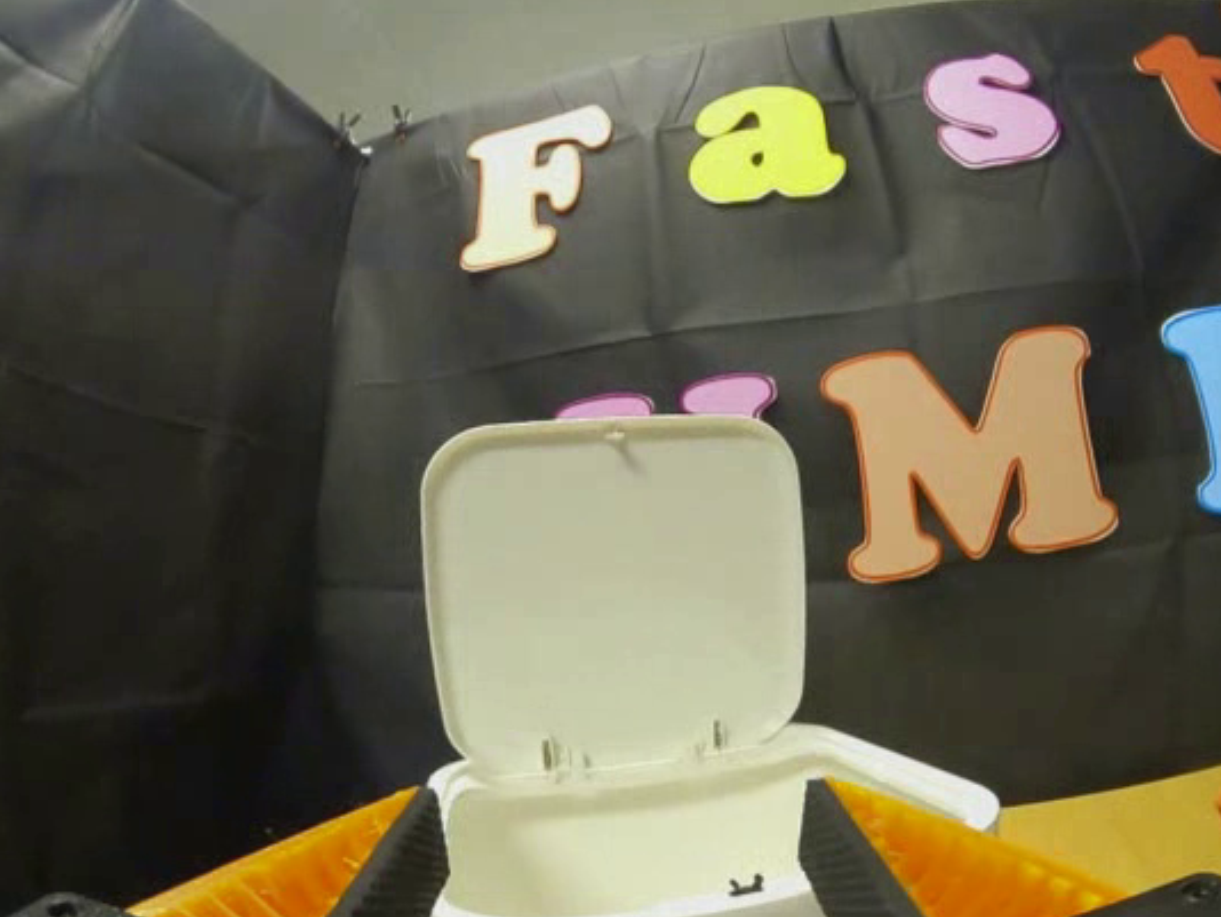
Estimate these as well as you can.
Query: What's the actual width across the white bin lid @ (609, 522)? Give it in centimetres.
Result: That'd be about 19.0 centimetres.
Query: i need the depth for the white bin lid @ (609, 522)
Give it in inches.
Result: About 13.5 inches from the camera.
